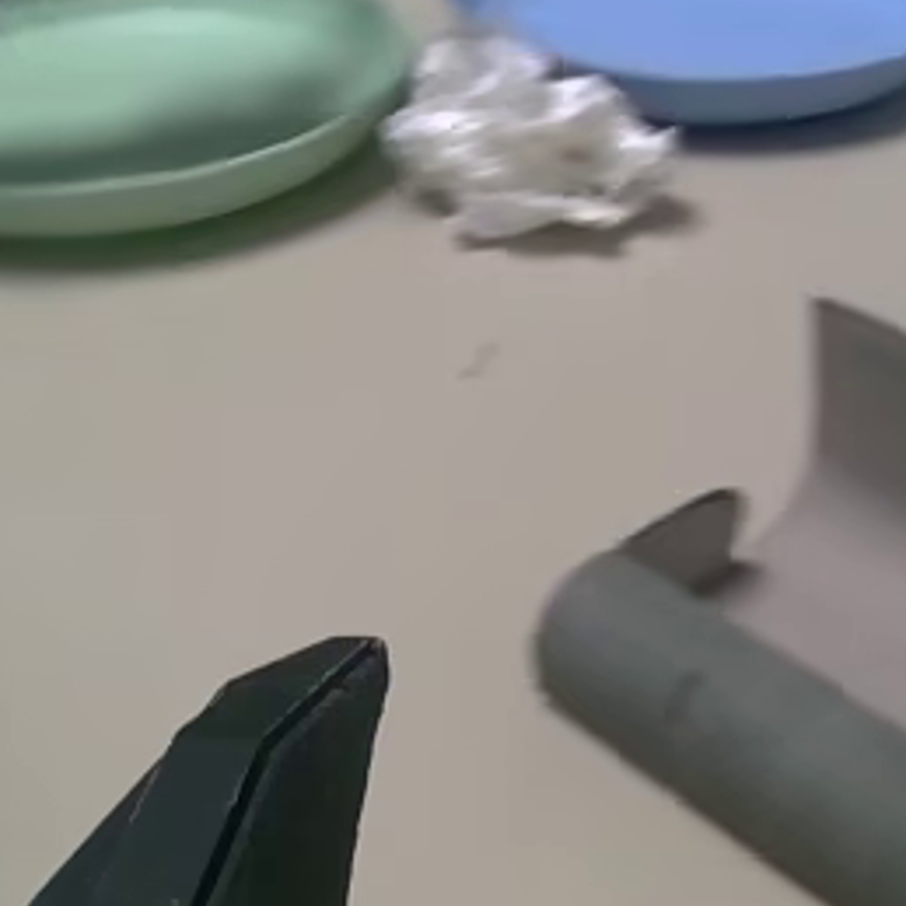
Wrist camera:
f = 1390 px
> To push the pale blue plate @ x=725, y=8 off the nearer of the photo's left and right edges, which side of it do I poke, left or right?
left
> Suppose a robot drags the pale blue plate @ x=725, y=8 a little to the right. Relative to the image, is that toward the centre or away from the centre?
away from the centre
